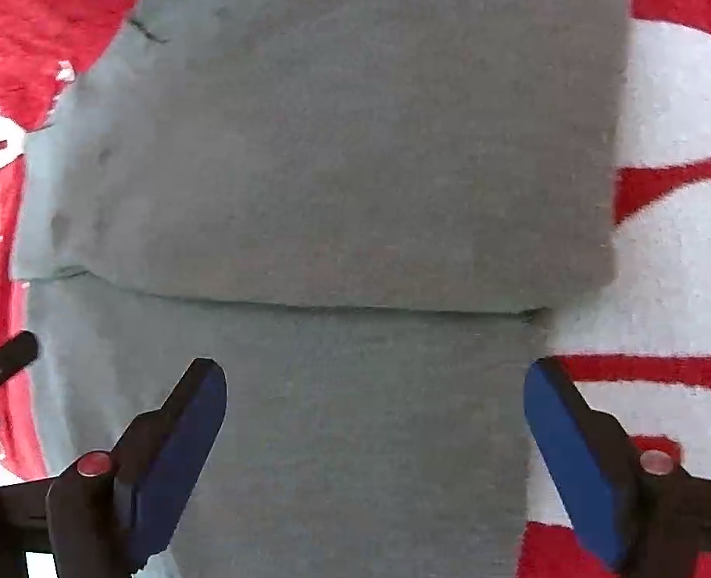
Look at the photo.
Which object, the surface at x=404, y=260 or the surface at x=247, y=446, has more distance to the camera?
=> the surface at x=247, y=446
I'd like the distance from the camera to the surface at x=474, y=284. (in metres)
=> roughly 0.166 metres
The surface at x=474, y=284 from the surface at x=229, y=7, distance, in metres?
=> roughly 0.203 metres
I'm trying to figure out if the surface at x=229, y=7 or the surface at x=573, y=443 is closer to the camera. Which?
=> the surface at x=573, y=443
